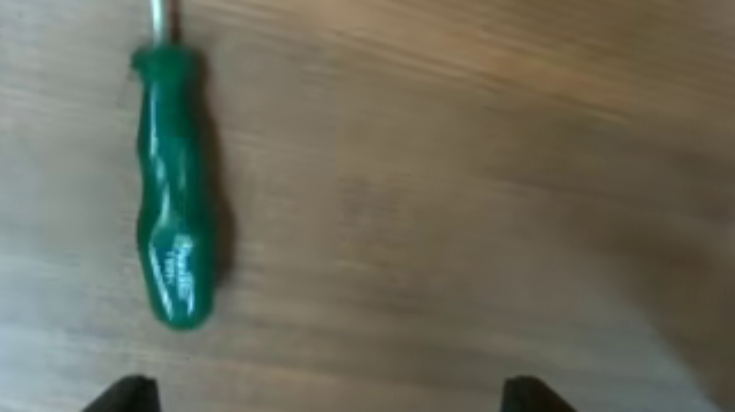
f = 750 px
In camera coordinates, pixel (532,401) has a depth of 9 centimetres.
A straight line from pixel (484,335) to pixel (253,53) would be 10 centimetres long.
The camera sees pixel (253,53) at a depth of 19 centimetres.
Pixel (484,335) lies at roughly 21 centimetres from the camera.
